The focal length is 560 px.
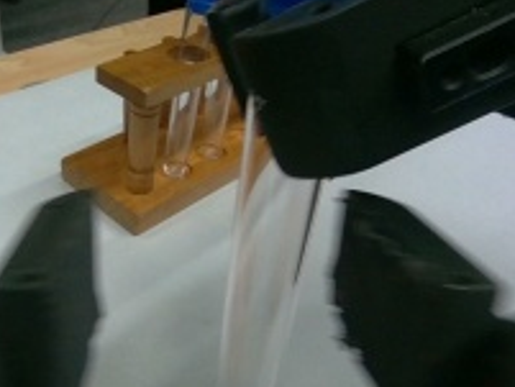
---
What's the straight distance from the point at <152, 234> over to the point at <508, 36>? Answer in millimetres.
about 240 mm
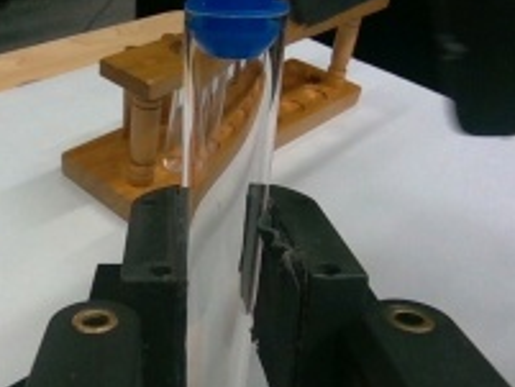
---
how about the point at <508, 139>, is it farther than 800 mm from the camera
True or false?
false
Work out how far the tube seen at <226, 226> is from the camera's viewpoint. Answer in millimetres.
about 79 mm
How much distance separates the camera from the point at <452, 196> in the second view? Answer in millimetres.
about 381 mm
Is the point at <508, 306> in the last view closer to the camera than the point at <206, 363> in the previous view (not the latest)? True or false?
false
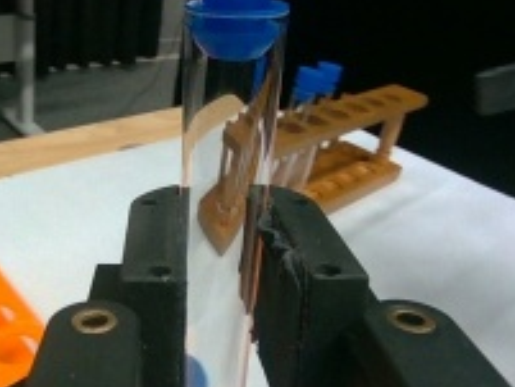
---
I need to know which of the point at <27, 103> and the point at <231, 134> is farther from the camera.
the point at <27, 103>
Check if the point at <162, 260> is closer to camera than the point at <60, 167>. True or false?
true
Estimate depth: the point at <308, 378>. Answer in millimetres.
about 78 mm
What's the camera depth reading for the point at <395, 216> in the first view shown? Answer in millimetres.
about 97 mm
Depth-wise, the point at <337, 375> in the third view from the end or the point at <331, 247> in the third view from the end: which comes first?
the point at <337, 375> in the third view from the end
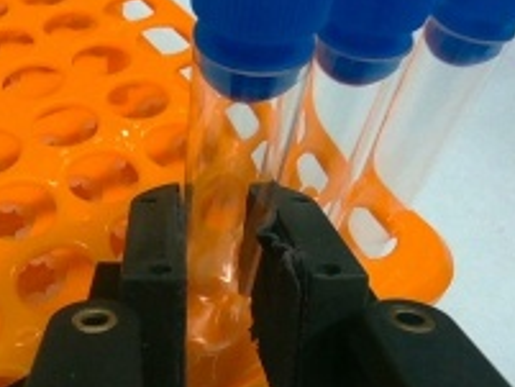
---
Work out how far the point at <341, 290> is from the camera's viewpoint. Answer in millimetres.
about 76 mm
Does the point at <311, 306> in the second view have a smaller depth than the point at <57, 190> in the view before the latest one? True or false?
true
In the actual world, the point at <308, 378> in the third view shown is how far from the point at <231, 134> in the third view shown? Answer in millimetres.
about 35 mm
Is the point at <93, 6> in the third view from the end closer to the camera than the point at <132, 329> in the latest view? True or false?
false
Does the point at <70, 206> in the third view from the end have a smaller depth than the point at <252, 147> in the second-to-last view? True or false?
false
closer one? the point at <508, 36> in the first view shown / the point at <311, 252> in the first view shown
the point at <508, 36> in the first view shown
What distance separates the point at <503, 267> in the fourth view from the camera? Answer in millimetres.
about 203 mm
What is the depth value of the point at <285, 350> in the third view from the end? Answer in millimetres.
about 80 mm
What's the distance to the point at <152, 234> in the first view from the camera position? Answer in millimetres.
about 297 mm
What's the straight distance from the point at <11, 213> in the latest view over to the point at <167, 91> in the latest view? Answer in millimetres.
about 59 mm
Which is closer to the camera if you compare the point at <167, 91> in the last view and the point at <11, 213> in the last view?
the point at <11, 213> in the last view
